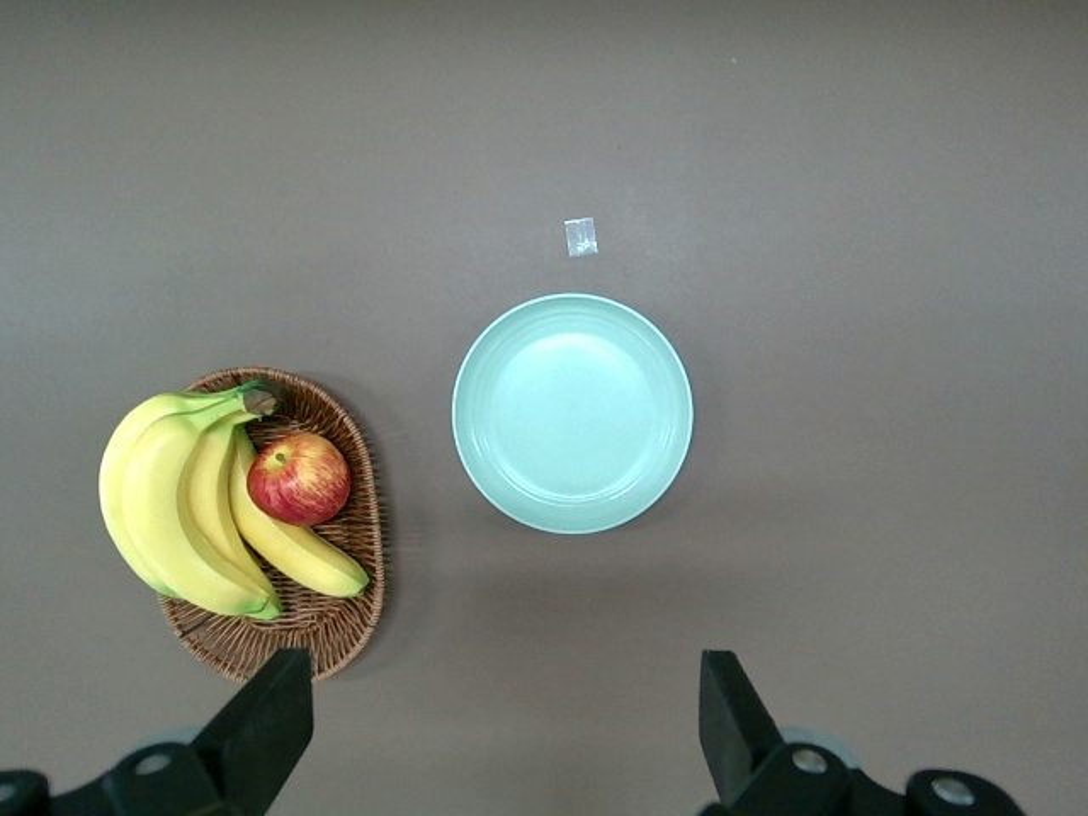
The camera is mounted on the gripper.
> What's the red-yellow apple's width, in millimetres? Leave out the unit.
74
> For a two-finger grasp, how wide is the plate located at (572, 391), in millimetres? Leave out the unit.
196
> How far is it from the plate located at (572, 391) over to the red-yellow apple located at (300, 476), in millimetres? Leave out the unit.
228
